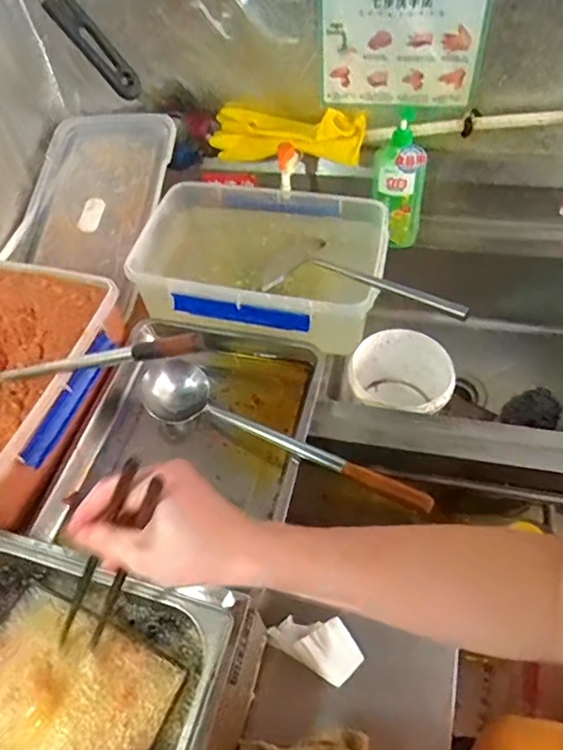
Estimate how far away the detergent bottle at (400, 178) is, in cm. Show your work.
Edge pixels: (408, 107), (391, 246)
Physical size ≈ 25.7 cm
Apparent size = √((408 − 391)² + (246 − 107)²) = 140 px
Focal length ≈ 540 px
Distance from the camera = focal length × physical size ÷ apparent size = 540 × 25.7 ÷ 140 = 99.1 cm
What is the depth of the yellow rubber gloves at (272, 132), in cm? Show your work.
Edge pixels: (215, 131), (365, 138)
Physical size ≈ 28.0 cm
Apparent size = √((365 − 215)² + (138 − 131)²) = 150 px
Distance from the camera = focal length × physical size ÷ apparent size = 540 × 28.0 ÷ 150 = 100.8 cm
